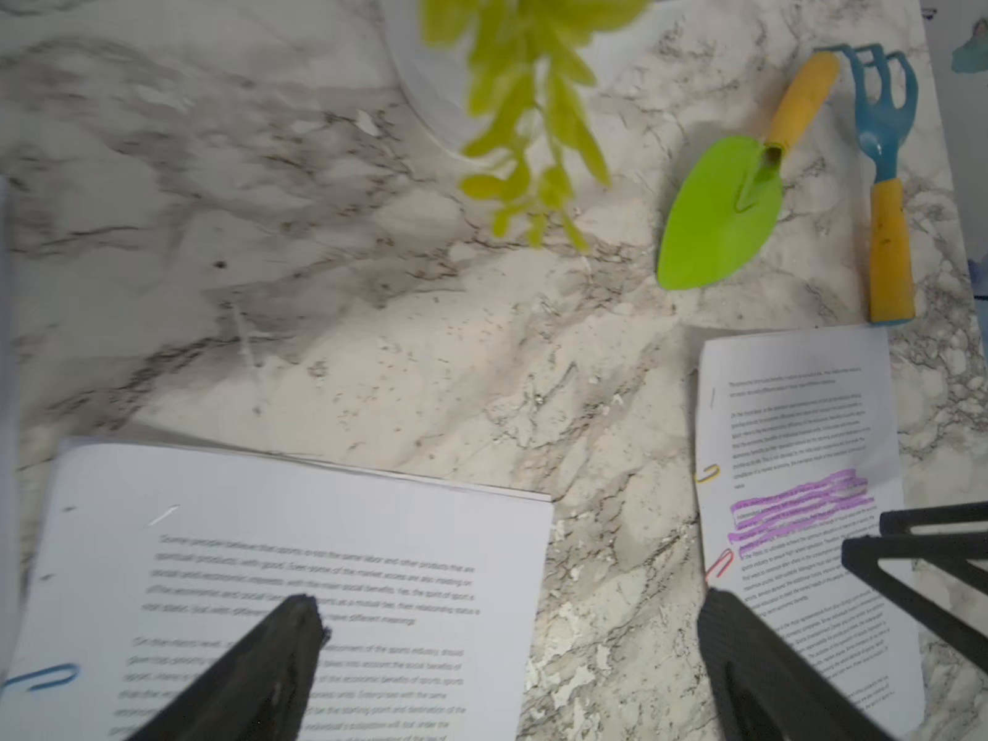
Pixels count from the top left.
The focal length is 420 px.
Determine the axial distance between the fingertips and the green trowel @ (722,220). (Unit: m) around 0.207 m
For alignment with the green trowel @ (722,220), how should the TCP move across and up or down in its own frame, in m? right 0.137 m and up 0.054 m
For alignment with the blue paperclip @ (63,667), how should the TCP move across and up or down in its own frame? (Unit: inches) left 6.6 in and down 3.0 in
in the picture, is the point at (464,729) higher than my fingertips no
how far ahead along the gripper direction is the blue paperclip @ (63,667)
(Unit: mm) around 33 mm
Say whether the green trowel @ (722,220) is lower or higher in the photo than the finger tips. higher
